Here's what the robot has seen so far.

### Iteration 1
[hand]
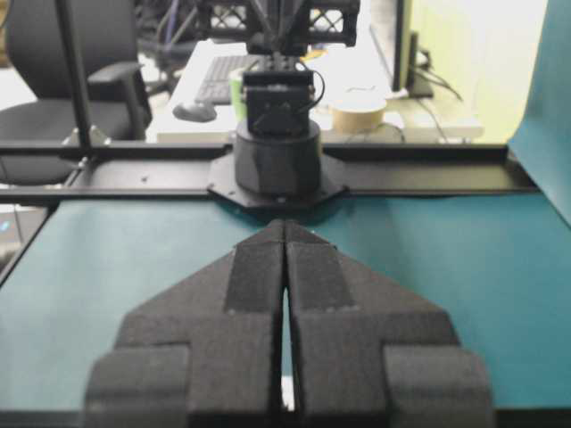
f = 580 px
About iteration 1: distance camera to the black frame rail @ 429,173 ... 60.8 centimeters
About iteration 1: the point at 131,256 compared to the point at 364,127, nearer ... The point at 131,256

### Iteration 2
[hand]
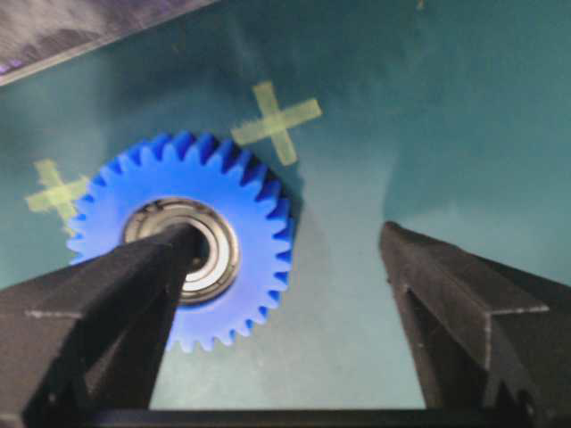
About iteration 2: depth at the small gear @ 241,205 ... 15.9 centimeters
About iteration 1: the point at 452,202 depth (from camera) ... 54.8 centimeters
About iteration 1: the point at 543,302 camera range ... 41.4 centimeters
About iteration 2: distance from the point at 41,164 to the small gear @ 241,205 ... 6.6 centimeters
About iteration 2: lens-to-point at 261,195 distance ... 16.3 centimeters
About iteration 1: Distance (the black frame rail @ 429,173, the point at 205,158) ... 25.3 centimeters
